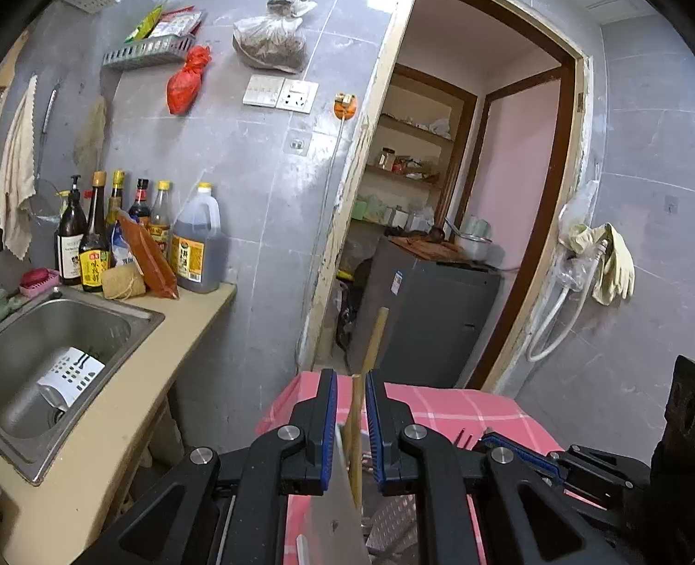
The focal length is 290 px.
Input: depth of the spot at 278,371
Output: Its depth is about 81.0 cm.
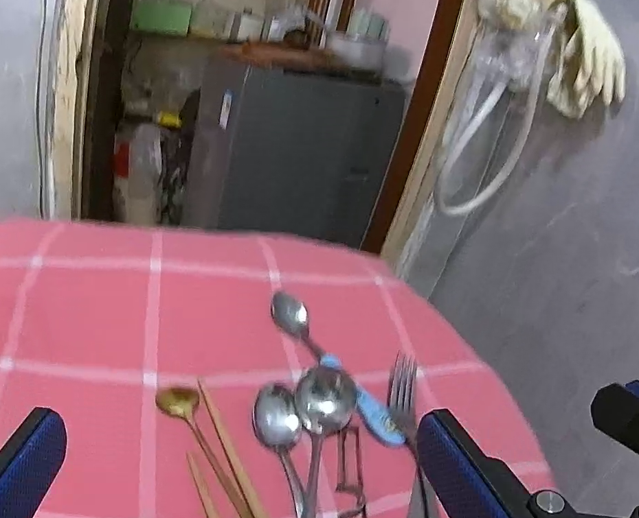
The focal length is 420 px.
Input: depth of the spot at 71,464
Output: Its depth is about 18.4 cm.
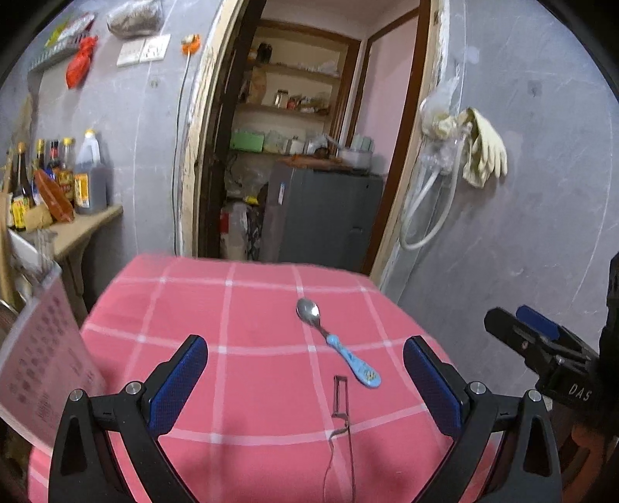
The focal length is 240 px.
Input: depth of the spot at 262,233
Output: Its depth is about 154.7 cm.
